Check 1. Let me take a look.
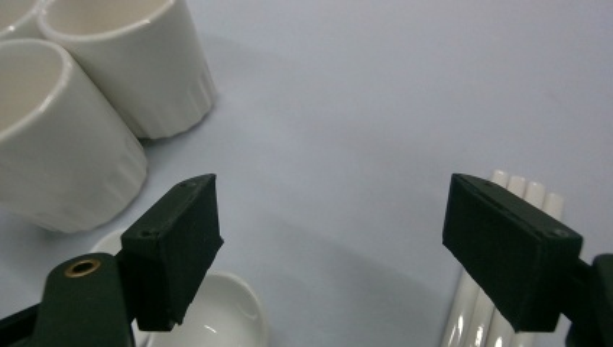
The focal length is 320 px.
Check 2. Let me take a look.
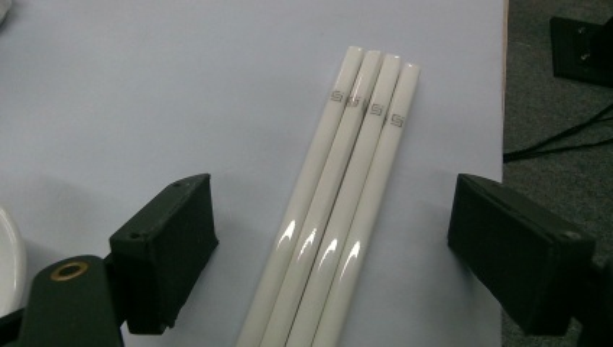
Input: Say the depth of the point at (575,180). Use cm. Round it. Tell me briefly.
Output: The scene depth at the point at (575,180) is 89 cm.
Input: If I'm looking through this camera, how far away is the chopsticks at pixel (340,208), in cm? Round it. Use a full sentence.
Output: Seen from the camera, the chopsticks at pixel (340,208) lie at a depth of 10 cm.
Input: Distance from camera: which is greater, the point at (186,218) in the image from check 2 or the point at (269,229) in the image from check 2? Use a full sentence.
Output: Given the point at (186,218) in the image from check 2 and the point at (269,229) in the image from check 2, the farther one from the lens is the point at (269,229) in the image from check 2.
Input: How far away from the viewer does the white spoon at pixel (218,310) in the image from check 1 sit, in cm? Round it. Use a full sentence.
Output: The white spoon at pixel (218,310) in the image from check 1 is at a depth of 12 cm.
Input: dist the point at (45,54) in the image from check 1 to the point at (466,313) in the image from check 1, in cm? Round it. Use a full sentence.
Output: In the real scene, the point at (45,54) in the image from check 1 and the point at (466,313) in the image from check 1 are separated by 20 cm, point to point.
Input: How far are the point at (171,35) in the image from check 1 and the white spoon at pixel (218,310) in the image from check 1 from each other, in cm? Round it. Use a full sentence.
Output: The straight-line distance between the point at (171,35) in the image from check 1 and the white spoon at pixel (218,310) in the image from check 1 is 12 cm.
